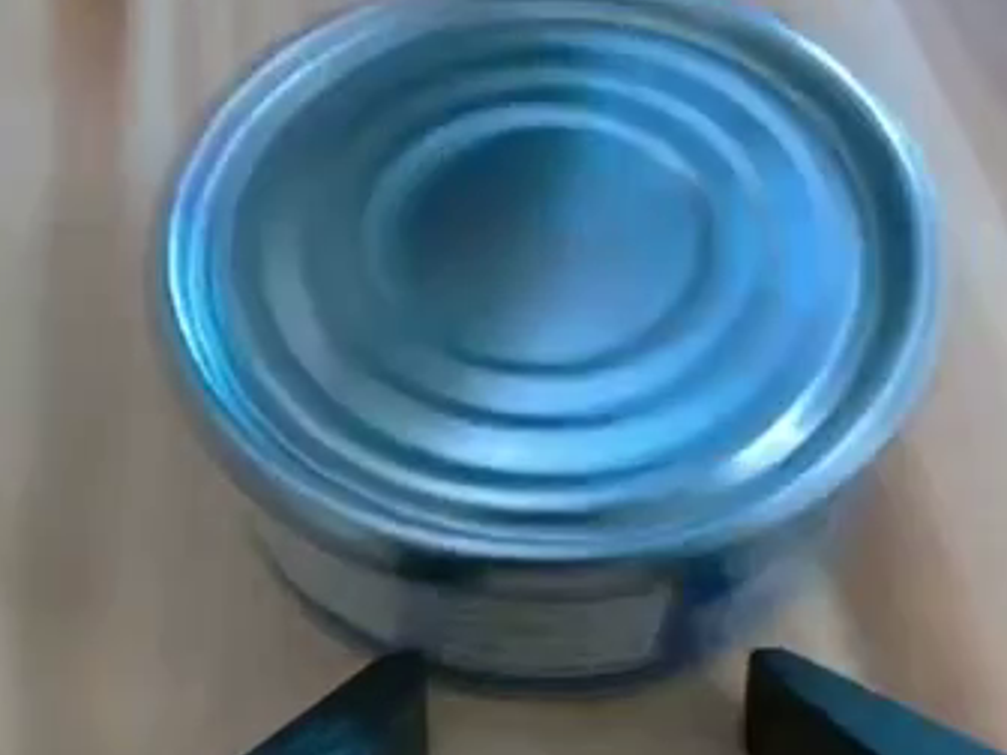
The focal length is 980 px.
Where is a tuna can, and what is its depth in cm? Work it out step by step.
Location: (546, 277)
Edges: (166, 334), (933, 334)
Apparent size = 933 - 166 = 767 px
Real size ~ 7.7 cm
Depth = focal length * real size / apparent size = 980 * 7.7 / 767 = 9.8 cm
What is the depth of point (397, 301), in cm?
10.0
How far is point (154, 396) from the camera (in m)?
0.132
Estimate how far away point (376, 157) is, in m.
0.108
